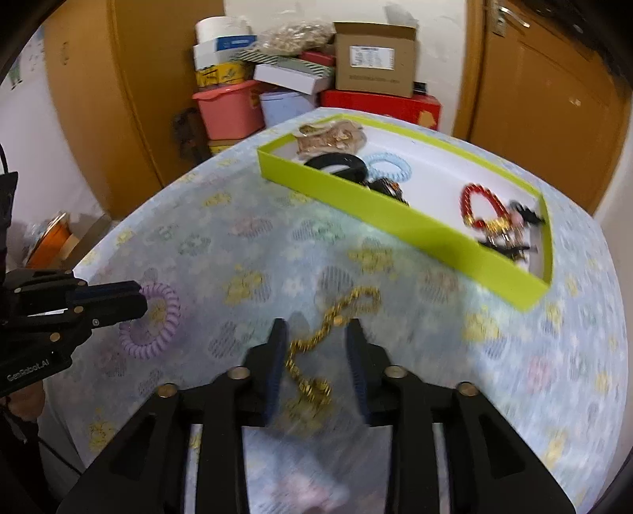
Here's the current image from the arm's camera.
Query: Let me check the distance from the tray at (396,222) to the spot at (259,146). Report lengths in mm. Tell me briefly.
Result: Best guess: 236mm.
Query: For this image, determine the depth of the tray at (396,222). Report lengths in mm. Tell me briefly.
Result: 166mm, roughly.
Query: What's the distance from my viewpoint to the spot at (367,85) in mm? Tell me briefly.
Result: 605mm, roughly.
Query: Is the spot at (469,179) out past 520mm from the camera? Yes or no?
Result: No
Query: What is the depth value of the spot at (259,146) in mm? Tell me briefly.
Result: Depth: 305mm.
